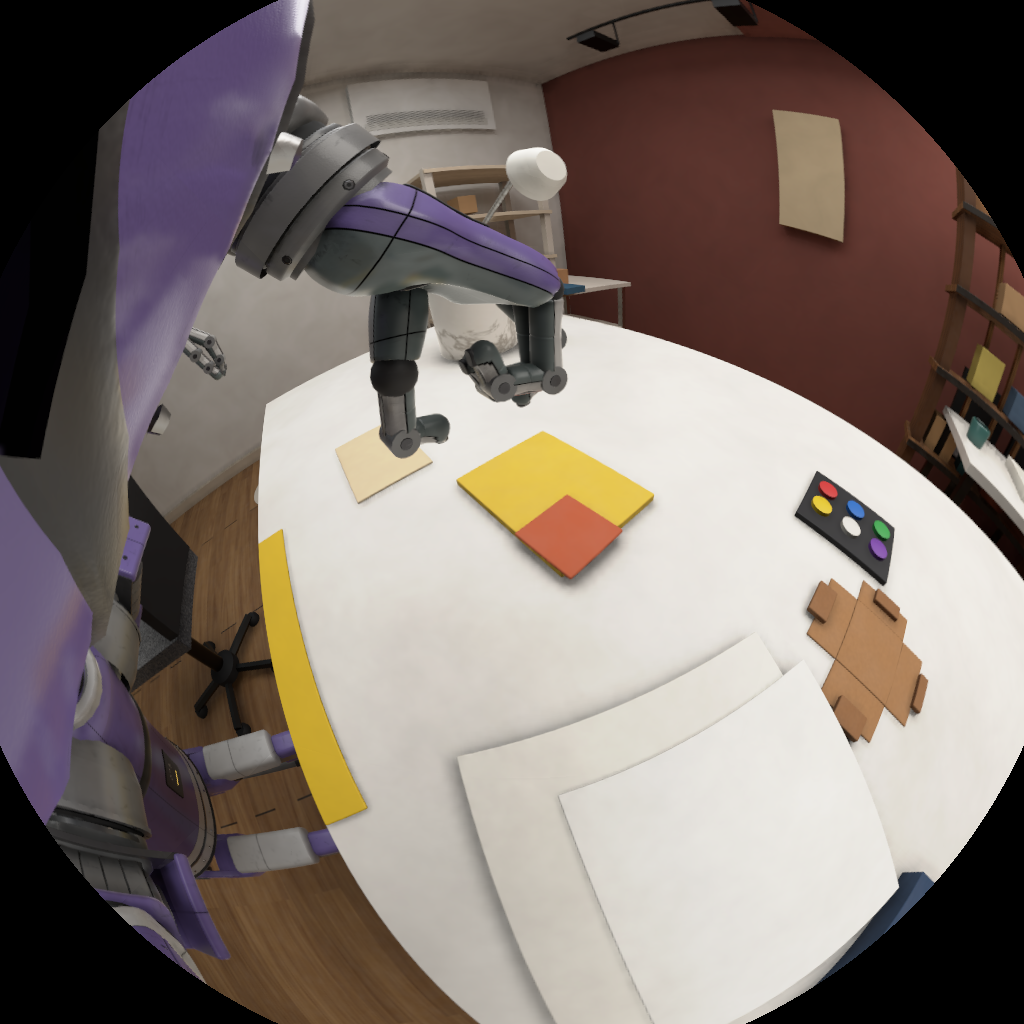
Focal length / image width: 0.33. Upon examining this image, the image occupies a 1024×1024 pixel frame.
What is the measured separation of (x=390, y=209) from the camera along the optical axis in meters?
0.067

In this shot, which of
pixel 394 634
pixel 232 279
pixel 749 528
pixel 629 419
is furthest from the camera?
pixel 232 279

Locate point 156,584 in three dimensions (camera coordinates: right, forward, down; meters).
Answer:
(-1.031, 0.577, 0.210)

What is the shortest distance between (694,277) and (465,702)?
3089 millimetres

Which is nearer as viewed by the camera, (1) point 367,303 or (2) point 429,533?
(2) point 429,533

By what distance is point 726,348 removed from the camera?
2.158 m

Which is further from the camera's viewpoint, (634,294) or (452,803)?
(634,294)

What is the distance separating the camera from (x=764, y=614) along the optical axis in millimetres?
283

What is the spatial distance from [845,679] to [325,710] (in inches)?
21.71

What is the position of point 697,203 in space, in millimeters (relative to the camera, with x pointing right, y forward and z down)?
(1401, 1520, -2330)

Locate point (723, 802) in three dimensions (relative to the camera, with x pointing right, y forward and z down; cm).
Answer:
(16.6, 15.8, 22.8)

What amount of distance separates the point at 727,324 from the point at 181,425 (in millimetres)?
4411

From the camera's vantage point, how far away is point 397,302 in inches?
4.69

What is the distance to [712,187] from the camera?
4.360 ft

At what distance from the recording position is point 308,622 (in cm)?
35.4

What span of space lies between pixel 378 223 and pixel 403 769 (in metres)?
0.362

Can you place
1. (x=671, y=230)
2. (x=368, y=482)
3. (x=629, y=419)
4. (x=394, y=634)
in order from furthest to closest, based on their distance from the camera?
(x=671, y=230)
(x=629, y=419)
(x=368, y=482)
(x=394, y=634)

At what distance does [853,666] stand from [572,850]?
33.8 cm

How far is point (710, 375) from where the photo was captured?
2.195 feet

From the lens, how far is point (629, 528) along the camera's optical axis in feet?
1.294

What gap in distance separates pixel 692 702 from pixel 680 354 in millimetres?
852

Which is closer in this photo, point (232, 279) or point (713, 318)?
point (232, 279)

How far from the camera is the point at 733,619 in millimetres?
289
